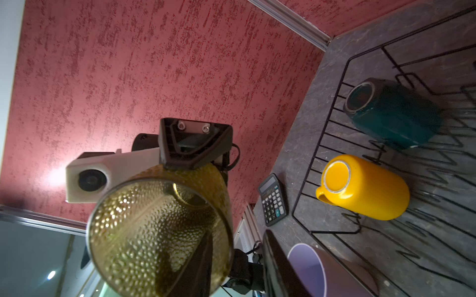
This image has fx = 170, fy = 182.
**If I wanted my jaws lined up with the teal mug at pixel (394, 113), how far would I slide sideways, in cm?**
Right by 22.7 cm.

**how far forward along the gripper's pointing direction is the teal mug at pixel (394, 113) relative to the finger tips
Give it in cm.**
17.2 cm.

